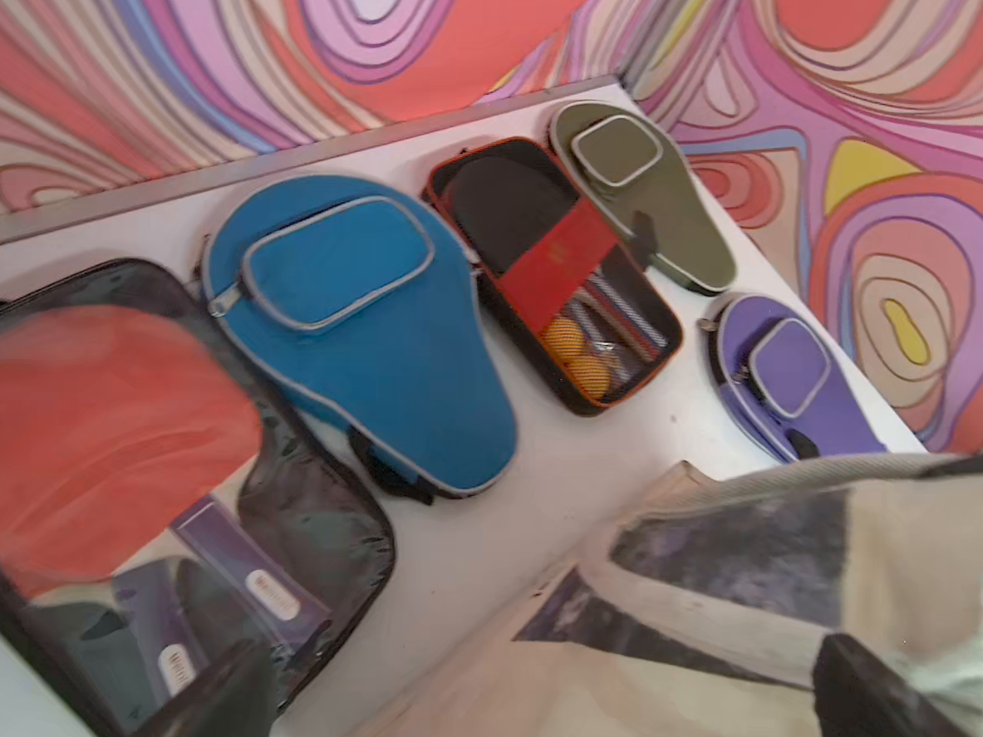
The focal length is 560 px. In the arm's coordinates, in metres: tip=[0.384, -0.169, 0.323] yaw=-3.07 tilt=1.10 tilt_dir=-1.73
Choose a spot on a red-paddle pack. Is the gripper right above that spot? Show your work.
Red-paddle pack: at (100, 472)
Going straight down, the gripper lands at: (326, 730)
Error right in the image ≈ -0.153 m
Error up in the image ≈ 0.116 m
Image right, in the arm's axes = (cos(yaw), sin(yaw)) = (cos(-3.07), sin(-3.07)) = (-0.997, -0.072)
Image up, in the arm's axes = (-sin(yaw), cos(yaw)) = (0.072, -0.997)
Move = error right · image right + error up · image up = -0.153 · (-0.997, -0.072) + 0.116 · (0.072, -0.997) = (0.161, -0.105) m
Goal = tip + move = (0.384, -0.169) + (0.161, -0.105) = (0.545, -0.274) m
Length of the move = √(0.161² + (-0.105)²) = 0.192 m
Lined up (within 0.02 m)? 0.192 ≥ 0.02, so no
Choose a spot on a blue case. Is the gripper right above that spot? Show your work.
Blue case: at (360, 325)
Going straight down, the gripper lands at: (326, 730)
Error right in the image ≈ -0.028 m, after correcting for the viewing angle (in raw pixels, the point is right of the landing spot)
Error up in the image ≈ 0.248 m
Image right, in the arm's axes = (cos(yaw), sin(yaw)) = (cos(-3.07), sin(-3.07)) = (-0.997, -0.072)
Image up, in the arm's axes = (-sin(yaw), cos(yaw)) = (0.072, -0.997)
Move = error right · image right + error up · image up = -0.028 · (-0.997, -0.072) + 0.248 · (0.072, -0.997) = (0.046, -0.245) m
Goal = tip + move = (0.384, -0.169) + (0.046, -0.245) = (0.430, -0.414) m
Length of the move = √(0.046² + (-0.245)²) = 0.249 m
Lined up (within 0.02 m)? 0.249 ≥ 0.02, so no
